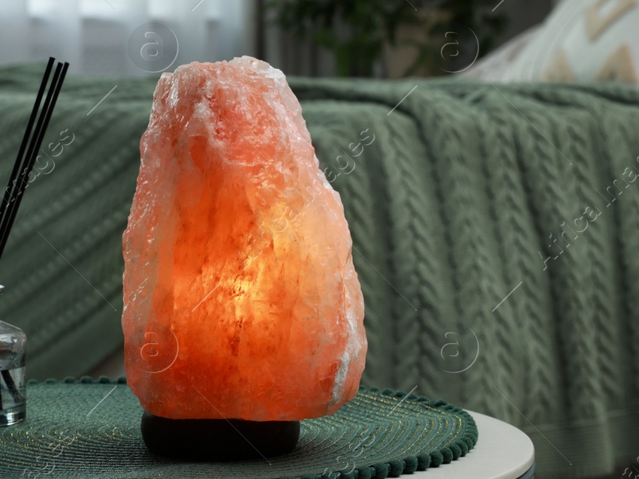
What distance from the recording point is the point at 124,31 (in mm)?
3975

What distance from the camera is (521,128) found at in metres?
1.72

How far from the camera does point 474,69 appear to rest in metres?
3.28

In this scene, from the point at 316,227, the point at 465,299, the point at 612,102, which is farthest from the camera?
the point at 612,102

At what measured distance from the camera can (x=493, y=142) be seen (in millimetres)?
1696

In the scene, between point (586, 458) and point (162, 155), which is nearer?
point (162, 155)

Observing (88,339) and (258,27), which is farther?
(258,27)

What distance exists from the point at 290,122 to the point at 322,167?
2.71ft

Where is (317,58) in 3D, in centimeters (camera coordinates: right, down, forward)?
(-1, -66, 441)

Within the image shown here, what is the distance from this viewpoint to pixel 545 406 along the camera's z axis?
5.37ft

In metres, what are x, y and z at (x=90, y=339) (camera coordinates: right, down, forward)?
(-0.30, 0.13, 1.63)

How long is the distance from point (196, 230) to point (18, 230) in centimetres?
122

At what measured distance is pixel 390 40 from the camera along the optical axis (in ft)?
12.7

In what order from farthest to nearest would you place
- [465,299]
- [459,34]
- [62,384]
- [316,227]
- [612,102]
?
[459,34]
[612,102]
[465,299]
[62,384]
[316,227]

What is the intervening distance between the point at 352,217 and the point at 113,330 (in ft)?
1.14

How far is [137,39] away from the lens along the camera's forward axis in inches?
158

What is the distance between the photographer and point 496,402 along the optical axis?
1.58 meters

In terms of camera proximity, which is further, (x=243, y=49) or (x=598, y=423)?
(x=243, y=49)

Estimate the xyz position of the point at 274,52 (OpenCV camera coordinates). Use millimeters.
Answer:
(-159, -659, 4295)

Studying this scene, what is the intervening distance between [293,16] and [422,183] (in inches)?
97.7

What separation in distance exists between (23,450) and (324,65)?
375 cm

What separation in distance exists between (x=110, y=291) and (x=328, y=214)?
3.07 feet

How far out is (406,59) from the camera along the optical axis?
154 inches
